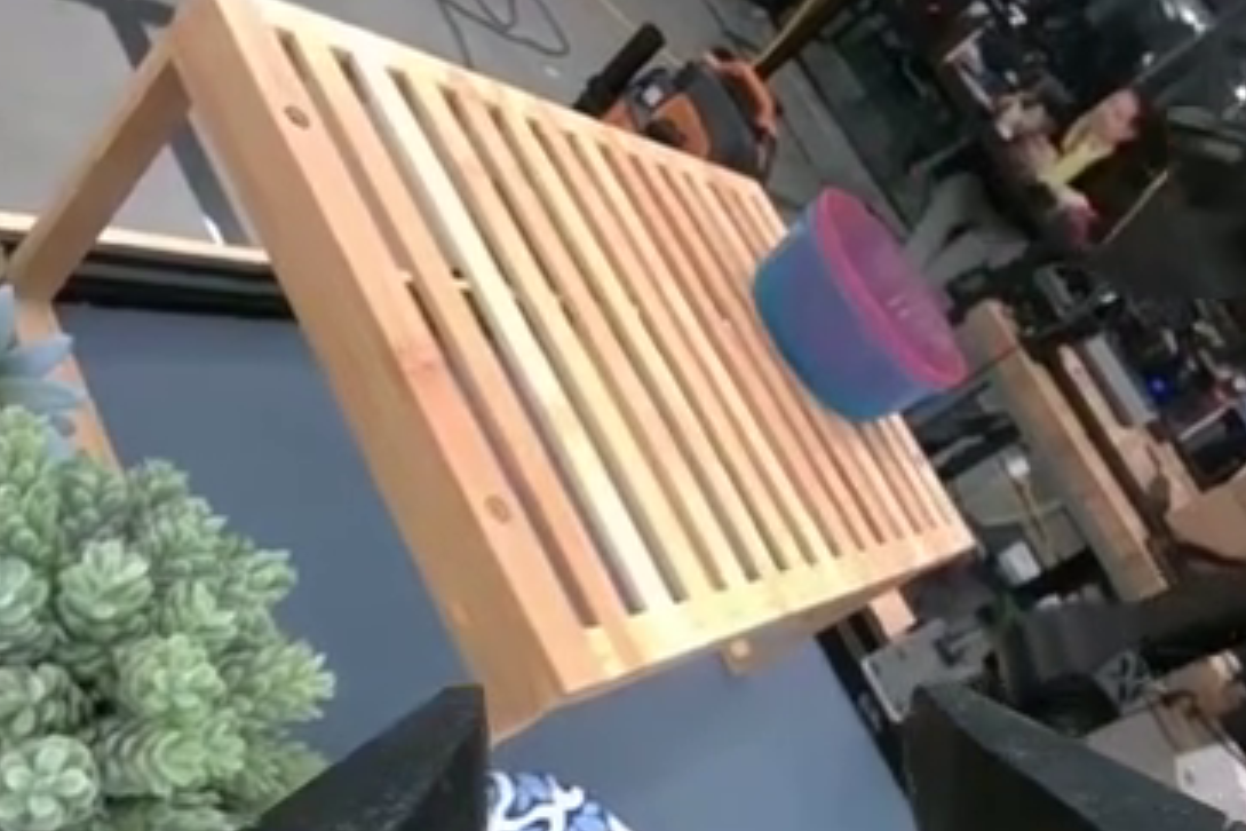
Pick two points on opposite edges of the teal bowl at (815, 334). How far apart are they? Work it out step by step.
Real size: about 10.5 cm
Edge pixels: (786, 231), (921, 400)
Size in the image = sqrt((921 - 786)^2 + (400 - 231)^2) = 216 px
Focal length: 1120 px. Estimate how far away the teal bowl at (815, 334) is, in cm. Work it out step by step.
Distance = focal length * real size / size in the image = 1120 * 10.5 / 216 = 54.4 cm
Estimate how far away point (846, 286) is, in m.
0.513
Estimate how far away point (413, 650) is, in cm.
51.2
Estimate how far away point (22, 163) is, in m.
1.586
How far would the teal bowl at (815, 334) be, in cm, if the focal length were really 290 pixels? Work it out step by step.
Distance = focal length * real size / size in the image = 290 * 10.5 / 216 = 14.1 cm
